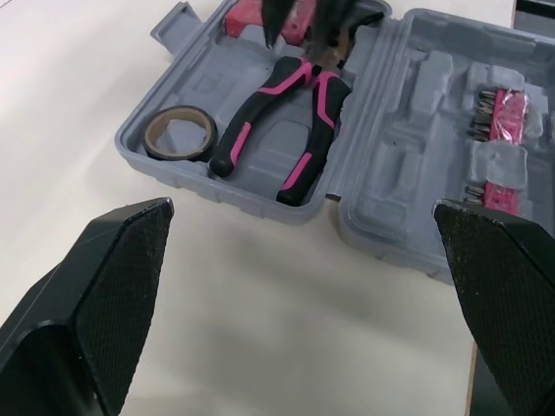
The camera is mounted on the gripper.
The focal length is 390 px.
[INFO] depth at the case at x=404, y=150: 0.223 m
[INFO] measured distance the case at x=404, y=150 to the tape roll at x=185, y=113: 0.132 m
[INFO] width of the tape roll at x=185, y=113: 0.042 m
